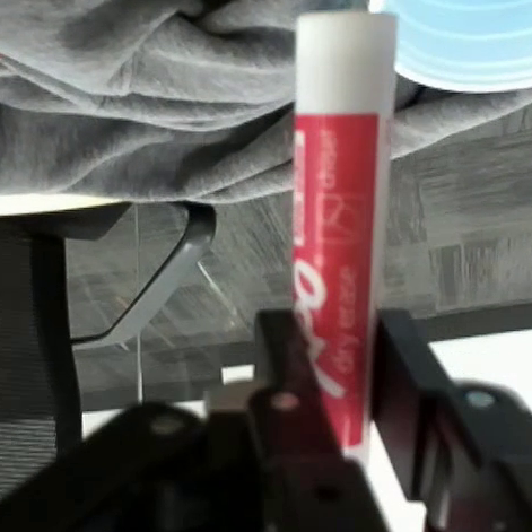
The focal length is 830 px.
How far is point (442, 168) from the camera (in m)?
2.050
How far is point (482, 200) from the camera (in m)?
2.203
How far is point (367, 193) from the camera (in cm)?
14.6
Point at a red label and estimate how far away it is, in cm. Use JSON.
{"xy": [326, 205], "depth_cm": 14.6}
